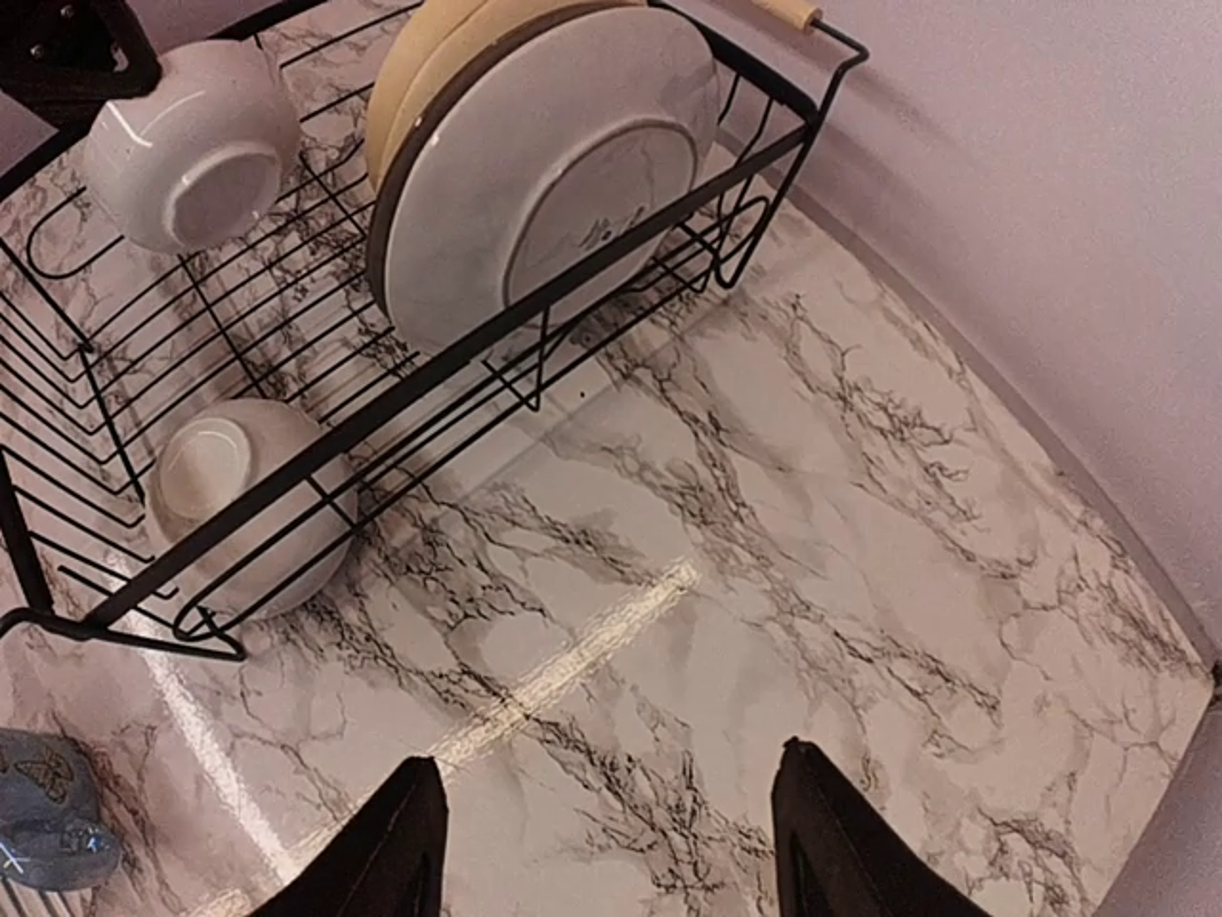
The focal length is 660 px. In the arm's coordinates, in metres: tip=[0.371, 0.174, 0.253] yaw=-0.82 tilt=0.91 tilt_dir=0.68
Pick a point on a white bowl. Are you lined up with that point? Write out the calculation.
White bowl: at (188, 161)
Spot straight below the gripper: (559, 756)
Gap right in the image ≈ -0.165 m
Gap up in the image ≈ 0.207 m
Image right, in the arm's axes = (cos(yaw), sin(yaw)) = (cos(-0.82), sin(-0.82)) = (0.682, -0.731)
Image up, in the arm's axes = (-sin(yaw), cos(yaw)) = (0.731, 0.682)
Move = gap right * image right + gap up * image up = -0.165 * (0.682, -0.731) + 0.207 * (0.731, 0.682) = (0.039, 0.262) m
Goal = tip + move = (0.371, 0.174) + (0.039, 0.262) = (0.410, 0.436) m
Distance to move = sqrt(0.039^2 + 0.262^2) = 0.265 m
Lined up (within 0.02 m)? 0.265 >= 0.02, so no
